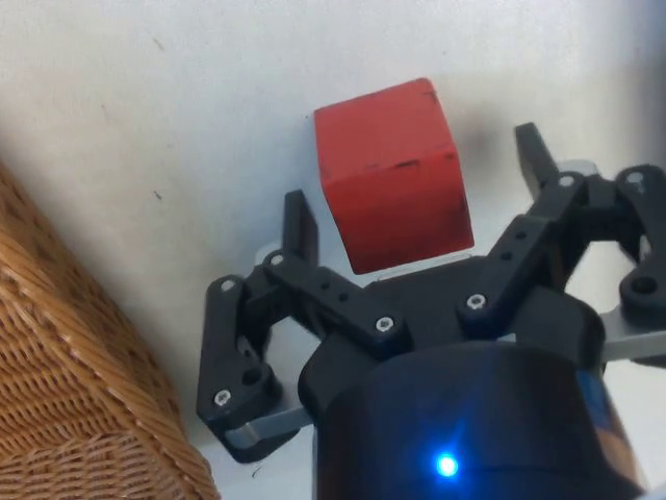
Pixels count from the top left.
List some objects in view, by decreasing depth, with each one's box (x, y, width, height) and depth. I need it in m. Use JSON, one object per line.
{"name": "brown wicker basket", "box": [0, 165, 219, 335], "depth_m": 0.365}
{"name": "red cube", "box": [314, 78, 159, 196], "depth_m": 0.218}

